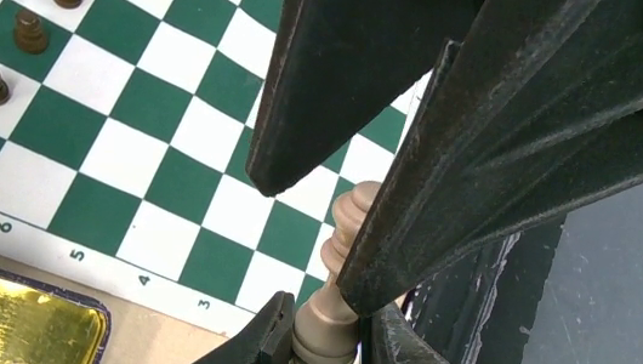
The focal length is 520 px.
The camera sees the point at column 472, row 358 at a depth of 14.7 inches.
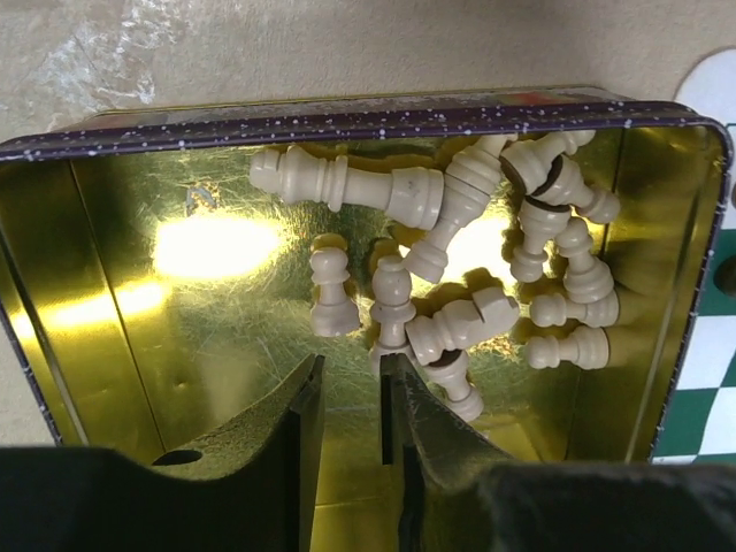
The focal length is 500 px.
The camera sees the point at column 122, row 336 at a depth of 6.8 inches.
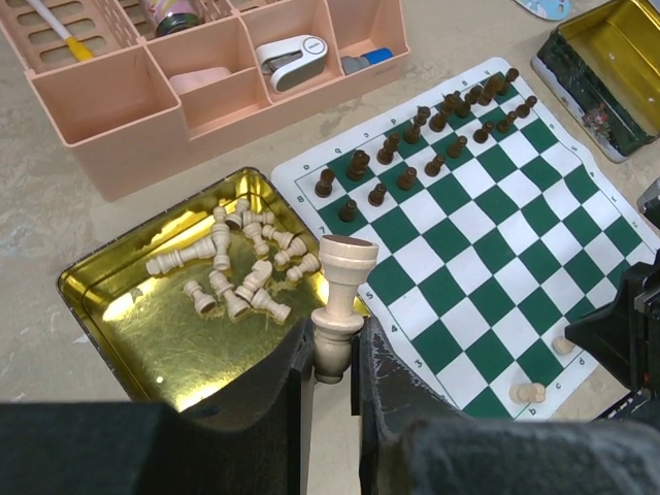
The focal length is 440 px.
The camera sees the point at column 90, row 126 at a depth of 15.2 inches.
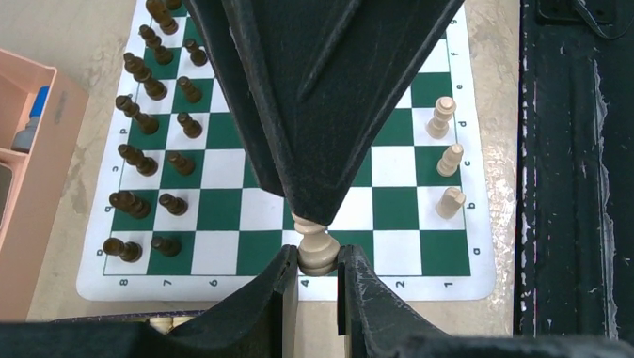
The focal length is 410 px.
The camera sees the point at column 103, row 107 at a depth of 15.6 inches.
